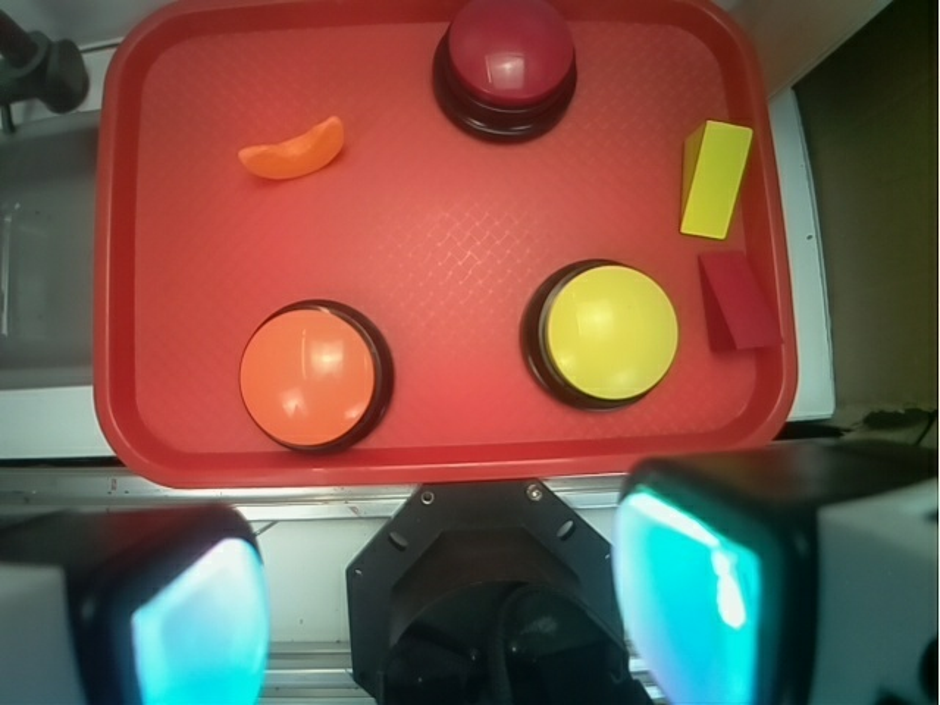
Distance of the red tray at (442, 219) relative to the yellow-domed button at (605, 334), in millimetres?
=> 117 millimetres
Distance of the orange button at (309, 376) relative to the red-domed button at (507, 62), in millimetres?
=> 203 millimetres
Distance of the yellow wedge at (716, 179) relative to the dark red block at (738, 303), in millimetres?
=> 76 millimetres
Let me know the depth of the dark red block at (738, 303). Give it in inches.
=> 11.1 inches
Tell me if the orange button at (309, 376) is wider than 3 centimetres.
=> yes
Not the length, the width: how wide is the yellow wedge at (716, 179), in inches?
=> 1.4 inches
